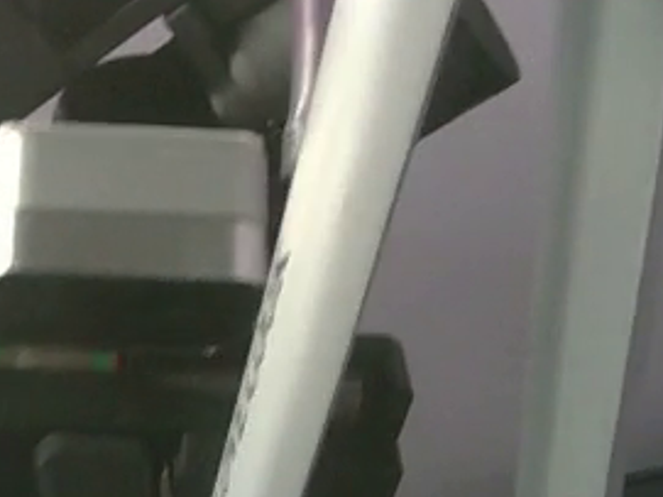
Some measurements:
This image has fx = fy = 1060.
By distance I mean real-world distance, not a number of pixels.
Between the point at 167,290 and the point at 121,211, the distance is 1.4 cm.
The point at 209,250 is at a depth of 15.3 cm.
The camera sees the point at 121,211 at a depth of 15.0 cm.
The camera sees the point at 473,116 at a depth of 66.3 cm.
